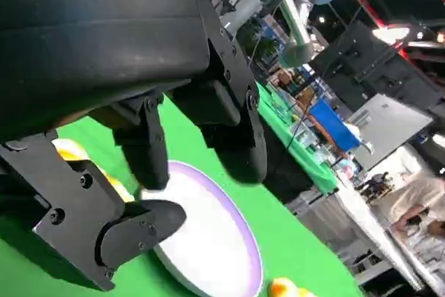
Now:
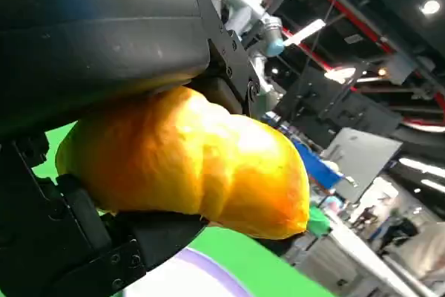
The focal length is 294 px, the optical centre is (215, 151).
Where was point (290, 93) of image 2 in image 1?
[331, 48]
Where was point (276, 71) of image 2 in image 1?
[322, 20]
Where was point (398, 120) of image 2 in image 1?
[440, 94]
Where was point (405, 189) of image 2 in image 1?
[428, 167]
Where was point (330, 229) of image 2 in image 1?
[336, 189]
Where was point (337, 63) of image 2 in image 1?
[393, 21]
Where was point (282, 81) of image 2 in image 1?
[326, 32]
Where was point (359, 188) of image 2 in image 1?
[376, 156]
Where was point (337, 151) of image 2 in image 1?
[364, 117]
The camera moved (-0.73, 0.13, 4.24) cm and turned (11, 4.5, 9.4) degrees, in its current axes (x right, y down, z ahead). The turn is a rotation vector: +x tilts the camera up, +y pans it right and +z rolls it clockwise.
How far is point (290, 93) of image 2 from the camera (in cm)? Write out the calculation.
Same point in image 1: (331, 48)
Lens distortion: small
Without the rotation = (331, 48) rotated by (-11, -4.5, -9.4) degrees = (288, 95)
Parallax in x = 288 − 290 = -2 px, too small to triangulate
Depth by eye ≈ 265.0 cm
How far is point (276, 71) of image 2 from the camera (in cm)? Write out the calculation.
Same point in image 1: (322, 20)
Lens distortion: small
Without the rotation = (322, 20) rotated by (-11, -4.5, -9.4) degrees = (274, 73)
Parallax in x = 274 − 276 = -2 px, too small to triangulate
Depth by eye ≈ 535.3 cm
